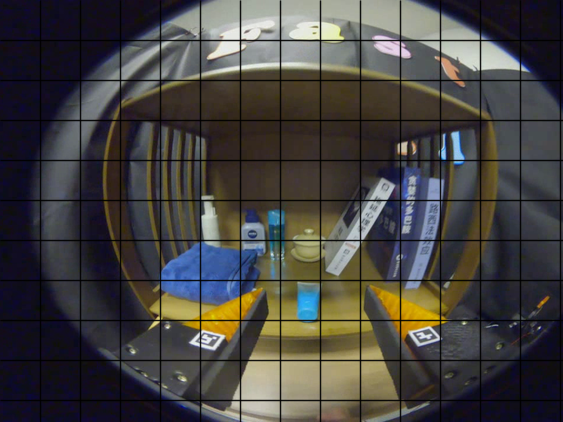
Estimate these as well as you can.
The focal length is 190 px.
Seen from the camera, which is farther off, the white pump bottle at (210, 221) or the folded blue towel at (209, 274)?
the white pump bottle
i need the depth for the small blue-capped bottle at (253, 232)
18.8 inches
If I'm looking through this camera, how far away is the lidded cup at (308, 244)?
17.0 inches
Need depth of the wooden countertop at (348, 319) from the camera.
9.5 inches
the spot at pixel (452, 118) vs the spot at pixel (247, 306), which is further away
the spot at pixel (452, 118)
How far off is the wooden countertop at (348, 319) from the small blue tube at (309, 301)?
2.9 inches
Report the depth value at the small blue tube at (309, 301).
10.3 inches
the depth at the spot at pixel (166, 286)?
10.8 inches
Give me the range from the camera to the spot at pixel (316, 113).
12.2 inches
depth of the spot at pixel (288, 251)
20.6 inches
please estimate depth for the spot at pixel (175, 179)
14.4 inches
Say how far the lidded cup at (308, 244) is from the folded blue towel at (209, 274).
9.3 inches
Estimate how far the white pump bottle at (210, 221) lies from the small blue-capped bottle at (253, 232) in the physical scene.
4.4 inches
